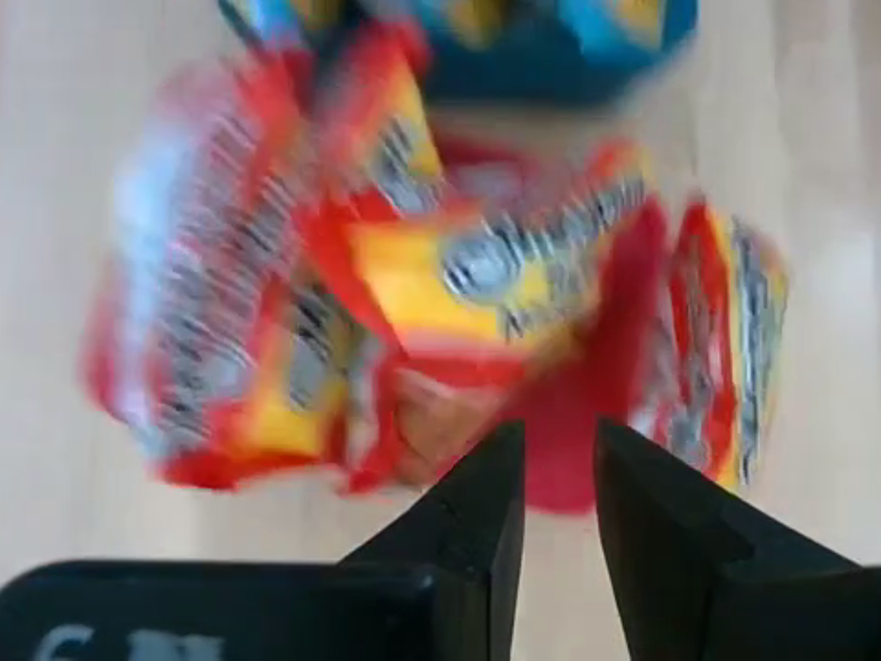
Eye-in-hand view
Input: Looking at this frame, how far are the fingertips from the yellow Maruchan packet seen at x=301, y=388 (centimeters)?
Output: 9.1 cm
